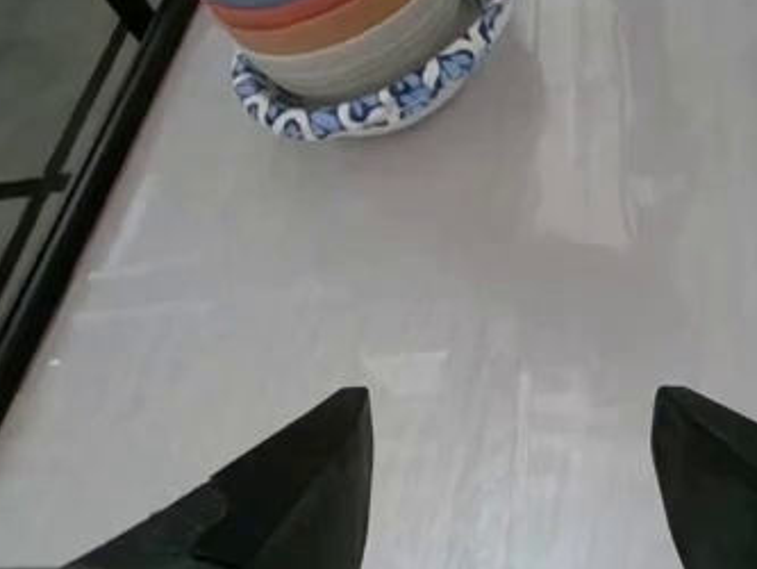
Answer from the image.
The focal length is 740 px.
Distance from the claw tips to the blue-patterned bowl @ 383,110 is estimated at 15 inches.
